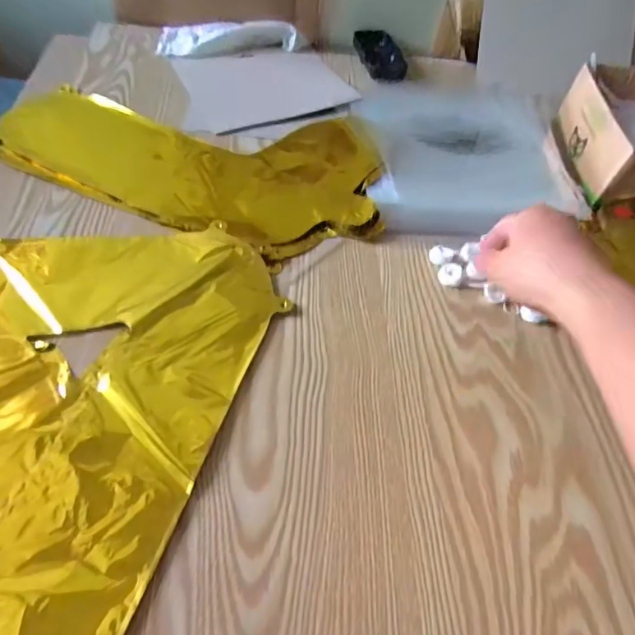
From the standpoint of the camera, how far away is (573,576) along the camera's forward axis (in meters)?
0.315

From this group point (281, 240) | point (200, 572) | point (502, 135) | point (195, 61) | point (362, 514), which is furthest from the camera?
point (195, 61)

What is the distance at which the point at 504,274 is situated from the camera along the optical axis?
35.1 cm

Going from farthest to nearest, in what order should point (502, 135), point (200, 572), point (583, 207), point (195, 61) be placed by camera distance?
point (195, 61) > point (502, 135) > point (583, 207) > point (200, 572)

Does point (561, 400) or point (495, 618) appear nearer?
point (495, 618)

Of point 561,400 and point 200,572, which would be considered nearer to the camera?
point 200,572

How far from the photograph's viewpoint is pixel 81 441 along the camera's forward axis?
337 millimetres

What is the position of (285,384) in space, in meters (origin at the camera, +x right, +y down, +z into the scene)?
(-0.025, 0.052, 0.383)

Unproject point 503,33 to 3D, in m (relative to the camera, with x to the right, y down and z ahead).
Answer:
(0.245, -0.373, 0.674)

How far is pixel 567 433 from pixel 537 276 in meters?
0.131

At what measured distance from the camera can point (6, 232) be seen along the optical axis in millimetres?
450

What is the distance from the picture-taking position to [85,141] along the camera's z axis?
0.550m

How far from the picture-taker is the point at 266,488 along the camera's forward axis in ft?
1.088

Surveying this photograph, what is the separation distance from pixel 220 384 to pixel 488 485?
0.672 ft

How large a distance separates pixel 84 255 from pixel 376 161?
0.310m

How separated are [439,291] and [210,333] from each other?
211 millimetres

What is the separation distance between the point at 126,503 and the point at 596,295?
0.313 metres

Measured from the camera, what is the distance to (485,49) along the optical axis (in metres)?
0.671

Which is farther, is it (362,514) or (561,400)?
(561,400)

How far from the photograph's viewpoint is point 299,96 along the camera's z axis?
640 millimetres

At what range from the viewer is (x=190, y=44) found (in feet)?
2.282

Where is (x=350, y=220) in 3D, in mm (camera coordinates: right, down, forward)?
(32, -95, 495)

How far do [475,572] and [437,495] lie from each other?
0.050m
